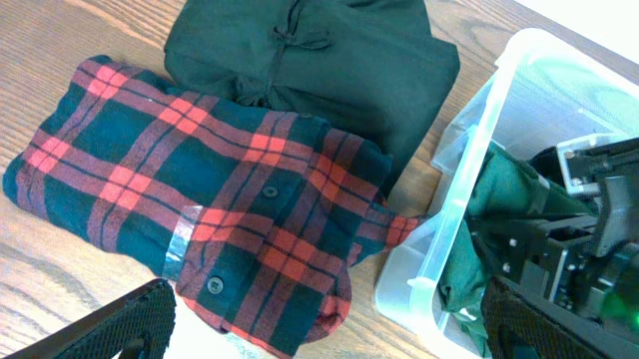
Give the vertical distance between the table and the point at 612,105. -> 11.5 cm
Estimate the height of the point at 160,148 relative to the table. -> 5.9 cm
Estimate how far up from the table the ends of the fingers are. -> 21.6 cm
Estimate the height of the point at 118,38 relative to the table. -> 0.0 cm
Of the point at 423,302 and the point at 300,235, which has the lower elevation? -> the point at 300,235
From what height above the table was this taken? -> 31.6 cm
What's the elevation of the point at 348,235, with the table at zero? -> 7.5 cm
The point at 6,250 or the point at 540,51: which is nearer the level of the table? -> the point at 6,250
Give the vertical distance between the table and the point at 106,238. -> 5.3 cm
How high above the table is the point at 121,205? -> 6.0 cm
